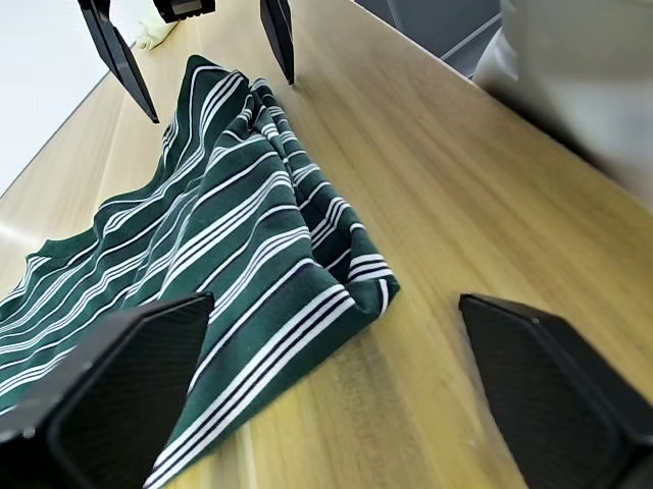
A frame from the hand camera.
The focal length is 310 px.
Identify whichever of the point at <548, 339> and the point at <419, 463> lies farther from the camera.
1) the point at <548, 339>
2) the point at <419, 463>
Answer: 2
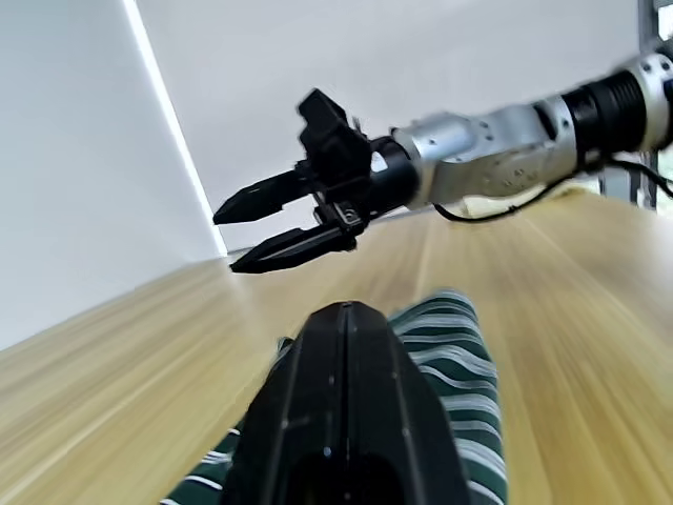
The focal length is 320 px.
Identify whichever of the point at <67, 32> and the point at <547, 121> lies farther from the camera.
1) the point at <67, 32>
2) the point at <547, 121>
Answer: 1
